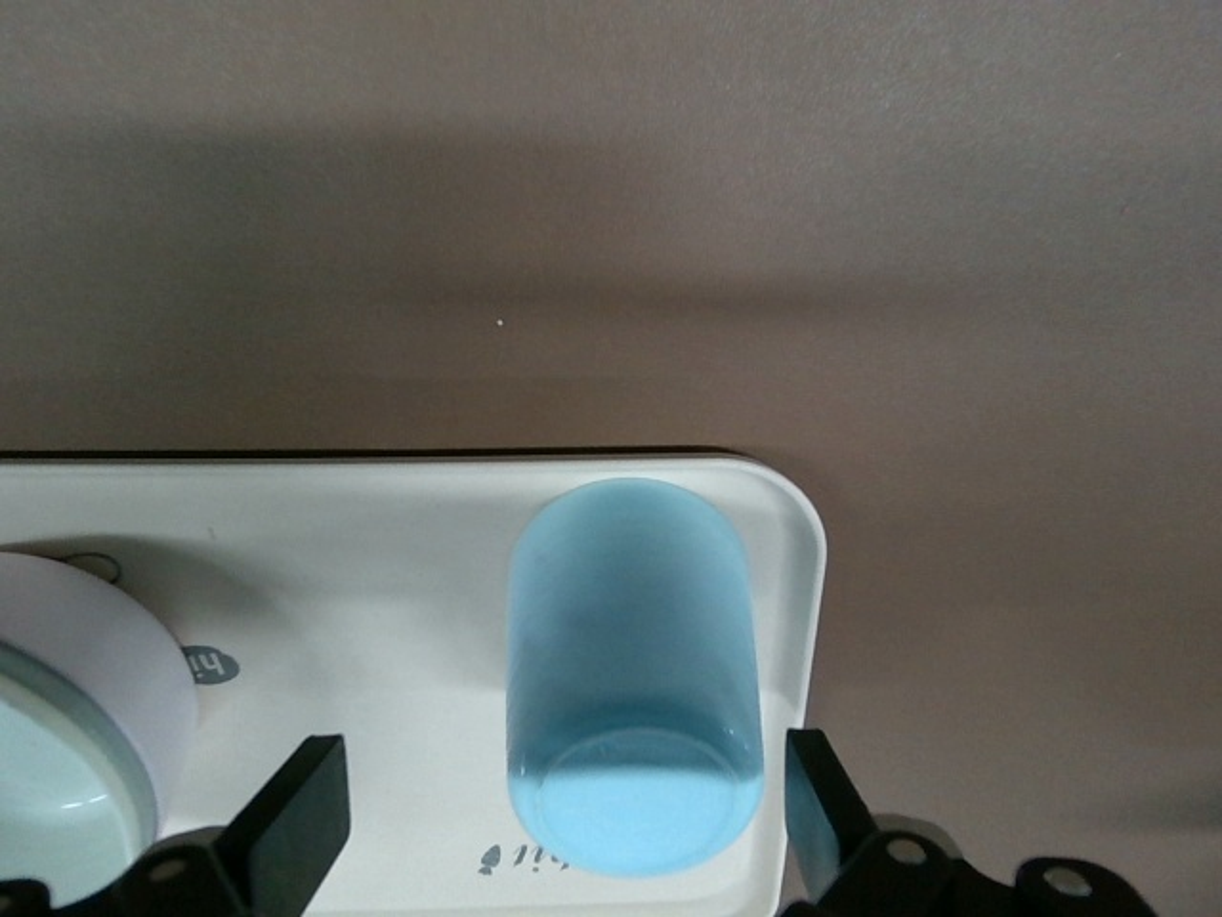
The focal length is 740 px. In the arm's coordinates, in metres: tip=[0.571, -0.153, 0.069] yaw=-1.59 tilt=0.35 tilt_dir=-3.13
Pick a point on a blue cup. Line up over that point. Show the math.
Blue cup: pixel (634, 682)
Where the gripper would land: (570, 746)
Error right in the image ≈ 0.014 m
Error up in the image ≈ 0.022 m
Image right, in the arm's axes = (cos(yaw), sin(yaw)) = (cos(-1.59), sin(-1.59)) = (-0.019, -1.000)
Image up, in the arm's axes = (-sin(yaw), cos(yaw)) = (1.000, -0.019)
Move = error right × image right + error up × image up = 0.014 × (-0.019, -1.000) + 0.022 × (1.000, -0.019) = (0.022, -0.014) m
New position = tip + move = (0.571, -0.153) + (0.022, -0.014) = (0.593, -0.167) m
Distance to move = √(0.022² + (-0.014)²) = 0.026 m
Lined up already (within 0.02 m)? 0.026 ≥ 0.02, so no
